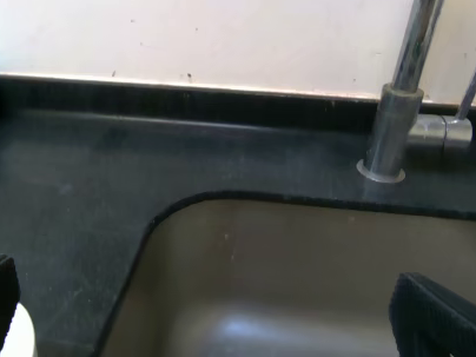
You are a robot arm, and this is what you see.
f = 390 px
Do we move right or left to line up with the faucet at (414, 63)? Right.
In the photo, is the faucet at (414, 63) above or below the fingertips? Above.
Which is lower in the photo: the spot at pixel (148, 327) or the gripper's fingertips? The spot at pixel (148, 327).
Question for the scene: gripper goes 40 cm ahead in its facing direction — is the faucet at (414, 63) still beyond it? No.
